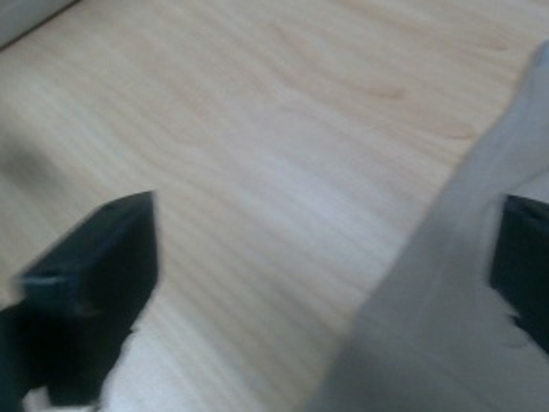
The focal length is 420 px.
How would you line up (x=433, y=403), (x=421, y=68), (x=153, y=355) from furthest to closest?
1. (x=421, y=68)
2. (x=153, y=355)
3. (x=433, y=403)

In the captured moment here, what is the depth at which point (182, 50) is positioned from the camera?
256mm

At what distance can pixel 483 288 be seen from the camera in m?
0.166

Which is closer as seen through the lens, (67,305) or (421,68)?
(67,305)

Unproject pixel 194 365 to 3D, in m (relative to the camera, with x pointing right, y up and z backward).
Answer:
(-0.032, -0.063, -0.166)

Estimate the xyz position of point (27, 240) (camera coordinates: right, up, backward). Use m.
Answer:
(-0.119, -0.017, -0.203)

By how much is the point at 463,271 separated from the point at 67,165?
20.1 cm

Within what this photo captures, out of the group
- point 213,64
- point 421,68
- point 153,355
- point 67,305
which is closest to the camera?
point 67,305

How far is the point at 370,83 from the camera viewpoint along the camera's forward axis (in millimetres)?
225

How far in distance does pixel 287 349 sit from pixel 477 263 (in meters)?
0.085

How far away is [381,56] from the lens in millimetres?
234

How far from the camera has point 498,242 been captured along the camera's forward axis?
0.090 m

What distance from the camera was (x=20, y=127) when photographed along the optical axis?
9.46 inches

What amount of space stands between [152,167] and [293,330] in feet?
0.361

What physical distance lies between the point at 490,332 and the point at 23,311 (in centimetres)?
15.6

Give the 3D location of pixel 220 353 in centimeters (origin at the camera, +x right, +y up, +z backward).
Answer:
(-2.1, -5.8, -16.7)

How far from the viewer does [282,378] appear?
160mm

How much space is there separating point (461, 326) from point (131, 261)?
0.133 metres

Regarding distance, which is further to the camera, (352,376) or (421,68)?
(421,68)

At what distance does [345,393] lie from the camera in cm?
15.4

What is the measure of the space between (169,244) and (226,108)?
8.3 centimetres

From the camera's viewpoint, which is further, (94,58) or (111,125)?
(94,58)

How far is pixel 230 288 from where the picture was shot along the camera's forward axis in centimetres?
17.9
